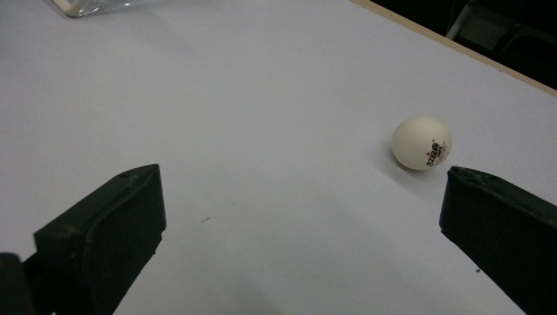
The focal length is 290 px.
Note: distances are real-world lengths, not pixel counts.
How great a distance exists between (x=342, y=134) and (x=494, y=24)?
1.504m

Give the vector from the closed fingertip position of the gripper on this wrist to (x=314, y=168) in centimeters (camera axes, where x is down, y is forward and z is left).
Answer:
(0.2, 9.0, -1.7)

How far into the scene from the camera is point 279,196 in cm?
18.3

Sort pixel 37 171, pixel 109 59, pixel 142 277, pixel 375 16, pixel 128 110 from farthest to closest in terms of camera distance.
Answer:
pixel 375 16, pixel 109 59, pixel 128 110, pixel 37 171, pixel 142 277

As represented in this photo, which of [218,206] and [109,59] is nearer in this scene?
[218,206]

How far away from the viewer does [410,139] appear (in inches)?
7.82

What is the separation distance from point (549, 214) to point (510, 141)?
250mm

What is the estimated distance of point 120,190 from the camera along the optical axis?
0.230ft

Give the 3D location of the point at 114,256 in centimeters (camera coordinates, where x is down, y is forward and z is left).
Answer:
(2.2, 6.3, 3.6)

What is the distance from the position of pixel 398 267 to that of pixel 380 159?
8.2 cm

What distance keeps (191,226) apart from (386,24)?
14.54 inches

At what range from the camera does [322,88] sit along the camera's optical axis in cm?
26.6

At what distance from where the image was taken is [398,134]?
207 millimetres

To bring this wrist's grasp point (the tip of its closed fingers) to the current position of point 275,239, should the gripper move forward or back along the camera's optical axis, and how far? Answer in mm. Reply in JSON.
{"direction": "forward", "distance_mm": 51}

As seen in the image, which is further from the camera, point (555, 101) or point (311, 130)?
point (555, 101)

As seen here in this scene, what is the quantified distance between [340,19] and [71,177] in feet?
1.141

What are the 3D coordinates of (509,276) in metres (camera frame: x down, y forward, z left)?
(0.029, 0.070, -0.057)

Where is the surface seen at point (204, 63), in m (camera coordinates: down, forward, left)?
(-0.086, 0.262, 0.068)

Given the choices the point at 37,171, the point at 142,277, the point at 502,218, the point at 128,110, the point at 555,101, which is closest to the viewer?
the point at 502,218

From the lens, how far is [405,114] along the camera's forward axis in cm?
26.0

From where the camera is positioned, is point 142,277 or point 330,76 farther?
point 330,76

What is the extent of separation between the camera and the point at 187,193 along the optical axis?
17.4cm

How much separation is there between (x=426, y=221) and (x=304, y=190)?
0.084m

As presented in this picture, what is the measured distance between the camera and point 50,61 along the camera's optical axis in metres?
0.231

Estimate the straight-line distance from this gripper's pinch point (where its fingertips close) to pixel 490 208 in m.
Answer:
0.061

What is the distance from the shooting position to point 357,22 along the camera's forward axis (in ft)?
1.221

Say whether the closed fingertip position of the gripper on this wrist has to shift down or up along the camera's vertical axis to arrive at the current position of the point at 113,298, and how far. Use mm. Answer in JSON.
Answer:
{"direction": "down", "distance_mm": 25}
